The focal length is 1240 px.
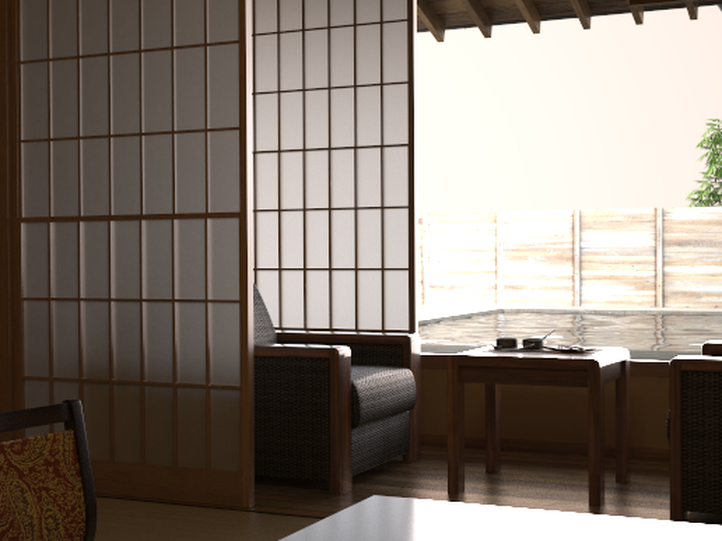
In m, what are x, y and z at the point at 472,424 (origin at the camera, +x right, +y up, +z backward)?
(0.50, -0.69, -5.63)

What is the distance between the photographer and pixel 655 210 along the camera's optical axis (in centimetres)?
1134

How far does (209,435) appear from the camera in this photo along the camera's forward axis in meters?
4.26

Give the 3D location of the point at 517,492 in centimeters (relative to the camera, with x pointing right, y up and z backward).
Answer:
(56, -80, -452)

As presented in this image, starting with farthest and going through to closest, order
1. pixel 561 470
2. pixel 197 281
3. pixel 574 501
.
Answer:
1. pixel 197 281
2. pixel 561 470
3. pixel 574 501

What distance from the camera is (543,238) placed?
38.4 ft

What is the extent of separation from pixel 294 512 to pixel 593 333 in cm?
439

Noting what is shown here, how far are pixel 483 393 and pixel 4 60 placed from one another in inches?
99.9

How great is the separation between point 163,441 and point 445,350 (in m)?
1.97

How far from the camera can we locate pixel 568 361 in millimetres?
4322

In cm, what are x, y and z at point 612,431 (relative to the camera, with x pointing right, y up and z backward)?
(107, -69, -540)

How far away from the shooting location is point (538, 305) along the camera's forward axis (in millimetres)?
11749

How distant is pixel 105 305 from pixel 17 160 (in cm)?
322

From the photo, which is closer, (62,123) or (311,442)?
(311,442)

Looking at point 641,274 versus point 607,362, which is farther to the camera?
point 641,274

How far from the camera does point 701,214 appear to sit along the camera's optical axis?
36.7 ft

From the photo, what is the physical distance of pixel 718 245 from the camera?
11.1 metres

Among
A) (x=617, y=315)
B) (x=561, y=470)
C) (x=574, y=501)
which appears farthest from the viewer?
(x=617, y=315)

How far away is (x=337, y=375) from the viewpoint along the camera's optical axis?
4.43 metres

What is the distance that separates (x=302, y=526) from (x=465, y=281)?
26.9ft

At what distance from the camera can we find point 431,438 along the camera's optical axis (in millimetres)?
5702

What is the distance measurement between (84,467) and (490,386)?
251 centimetres

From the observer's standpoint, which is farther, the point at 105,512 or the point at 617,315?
the point at 617,315
